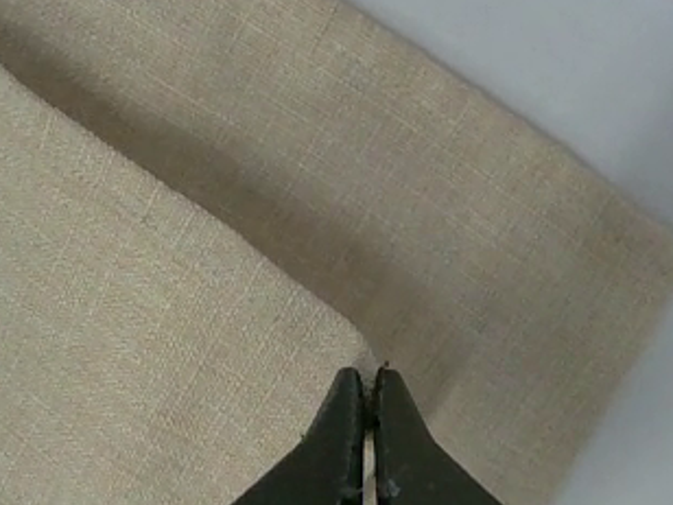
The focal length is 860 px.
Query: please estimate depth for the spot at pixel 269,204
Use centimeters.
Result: 18.6 centimetres
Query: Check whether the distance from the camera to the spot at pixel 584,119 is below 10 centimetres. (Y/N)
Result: N
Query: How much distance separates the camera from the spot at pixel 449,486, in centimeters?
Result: 9.2 centimetres
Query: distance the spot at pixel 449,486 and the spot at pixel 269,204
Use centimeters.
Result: 10.4 centimetres
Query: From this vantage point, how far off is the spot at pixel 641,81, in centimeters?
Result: 17.6 centimetres
